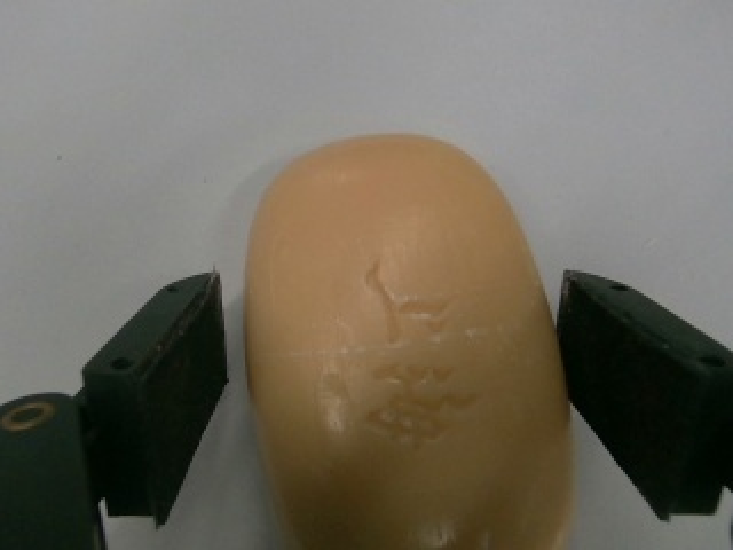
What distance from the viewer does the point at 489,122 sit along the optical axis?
0.12m

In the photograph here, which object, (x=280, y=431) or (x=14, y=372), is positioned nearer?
(x=280, y=431)

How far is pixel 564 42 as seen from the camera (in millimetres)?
132

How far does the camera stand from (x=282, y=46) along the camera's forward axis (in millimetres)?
127

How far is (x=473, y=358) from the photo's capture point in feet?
0.25

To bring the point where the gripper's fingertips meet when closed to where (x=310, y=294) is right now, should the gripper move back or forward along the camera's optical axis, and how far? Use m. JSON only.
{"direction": "back", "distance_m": 0.024}

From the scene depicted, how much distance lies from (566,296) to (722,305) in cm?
5.3

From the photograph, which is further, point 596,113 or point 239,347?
point 596,113

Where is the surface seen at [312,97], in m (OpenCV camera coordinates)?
(-0.014, -0.045, 0.124)

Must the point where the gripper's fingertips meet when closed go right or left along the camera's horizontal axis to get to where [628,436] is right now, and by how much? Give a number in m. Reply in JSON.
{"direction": "right", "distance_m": 0.036}

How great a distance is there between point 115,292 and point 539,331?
0.09 meters

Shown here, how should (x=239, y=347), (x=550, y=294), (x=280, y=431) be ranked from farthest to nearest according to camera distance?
(x=550, y=294)
(x=239, y=347)
(x=280, y=431)

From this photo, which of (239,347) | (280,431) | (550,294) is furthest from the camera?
(550,294)

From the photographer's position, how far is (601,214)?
0.397 ft

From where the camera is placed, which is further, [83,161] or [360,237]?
[83,161]

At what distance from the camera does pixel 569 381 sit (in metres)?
0.09

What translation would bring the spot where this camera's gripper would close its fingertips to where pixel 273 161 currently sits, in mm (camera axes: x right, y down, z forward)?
(-26, -35, 6)

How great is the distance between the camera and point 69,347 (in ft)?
0.35

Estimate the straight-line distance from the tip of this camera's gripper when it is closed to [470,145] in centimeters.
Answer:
4.6

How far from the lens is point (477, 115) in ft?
0.41

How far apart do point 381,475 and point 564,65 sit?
11.2 centimetres

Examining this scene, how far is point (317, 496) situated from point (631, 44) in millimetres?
134

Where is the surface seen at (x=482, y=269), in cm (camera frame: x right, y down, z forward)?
(1.9, -0.1, 8.3)

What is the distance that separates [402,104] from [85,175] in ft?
0.26

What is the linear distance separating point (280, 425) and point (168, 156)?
0.08 metres

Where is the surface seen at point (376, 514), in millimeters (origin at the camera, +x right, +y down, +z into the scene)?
(1, 34, 71)

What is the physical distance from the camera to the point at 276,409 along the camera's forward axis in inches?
2.95
